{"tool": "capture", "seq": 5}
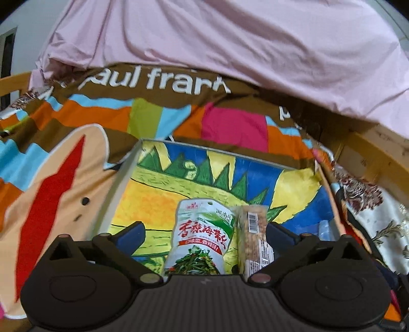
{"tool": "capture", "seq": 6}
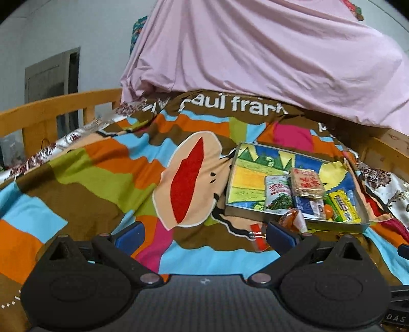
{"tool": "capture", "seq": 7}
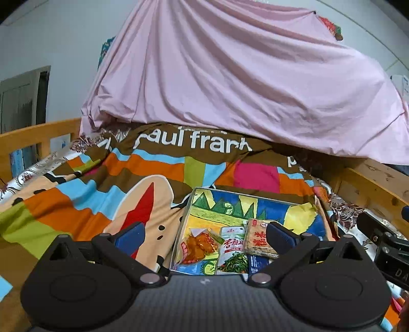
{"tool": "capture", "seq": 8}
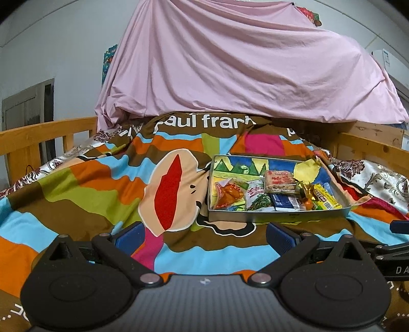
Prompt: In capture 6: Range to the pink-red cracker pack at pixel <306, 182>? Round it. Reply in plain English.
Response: That's 15 in.

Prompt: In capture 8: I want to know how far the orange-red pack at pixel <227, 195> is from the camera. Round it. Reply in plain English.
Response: Roughly 16 in.

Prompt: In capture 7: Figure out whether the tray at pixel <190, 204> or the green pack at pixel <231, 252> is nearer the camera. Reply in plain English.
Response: The green pack.

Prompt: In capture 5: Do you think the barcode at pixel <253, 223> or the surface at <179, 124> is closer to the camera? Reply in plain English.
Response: Going with the barcode at pixel <253, 223>.

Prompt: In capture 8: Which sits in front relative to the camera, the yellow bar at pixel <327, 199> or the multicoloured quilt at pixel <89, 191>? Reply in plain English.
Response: The multicoloured quilt is in front.

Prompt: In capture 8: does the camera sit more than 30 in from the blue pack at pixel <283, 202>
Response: No.

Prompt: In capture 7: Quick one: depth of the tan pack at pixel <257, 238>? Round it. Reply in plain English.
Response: 13 in from the camera.

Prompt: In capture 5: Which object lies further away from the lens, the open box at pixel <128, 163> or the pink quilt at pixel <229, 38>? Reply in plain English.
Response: The more distant is the pink quilt.

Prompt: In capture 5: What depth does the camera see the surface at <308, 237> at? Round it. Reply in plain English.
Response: 3 in, roughly.

